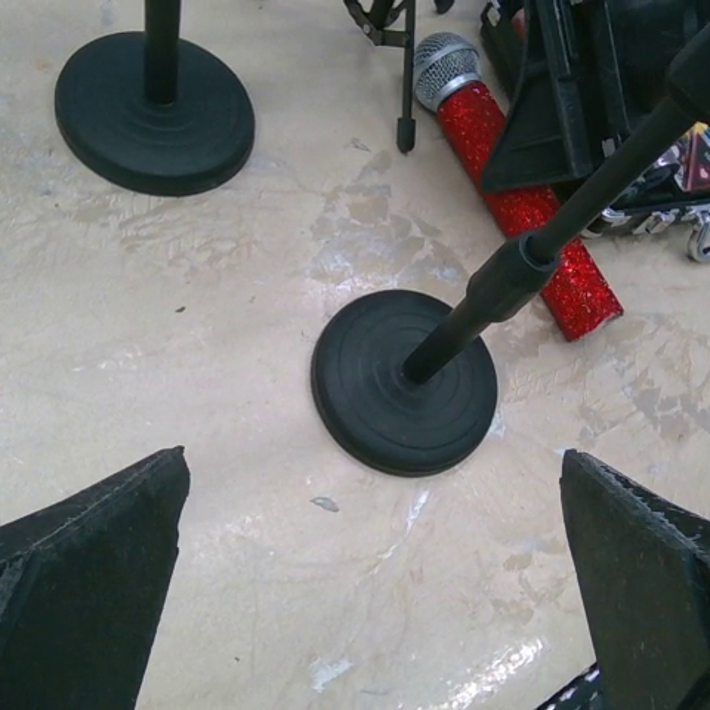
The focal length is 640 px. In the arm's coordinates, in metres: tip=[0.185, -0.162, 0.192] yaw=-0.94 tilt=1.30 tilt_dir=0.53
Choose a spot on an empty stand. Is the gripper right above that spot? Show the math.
Empty stand: pixel (404, 383)
Where the gripper would land: (259, 563)
Gap right in the image ≈ 0.067 m
Gap up in the image ≈ 0.096 m
Image right, in the arm's axes = (cos(yaw), sin(yaw)) = (cos(-0.94), sin(-0.94)) = (0.590, -0.808)
Image up, in the arm's axes = (-sin(yaw), cos(yaw)) = (0.808, 0.590)
Move = gap right · image right + gap up · image up = 0.067 · (0.590, -0.808) + 0.096 · (0.808, 0.590) = (0.117, 0.003) m
Target = tip + move = (0.185, -0.162) + (0.117, 0.003) = (0.302, -0.159) m
Distance to move = √(0.117² + 0.003²) = 0.117 m
Lined up (within 0.02 m)? 0.117 ≥ 0.02, so no
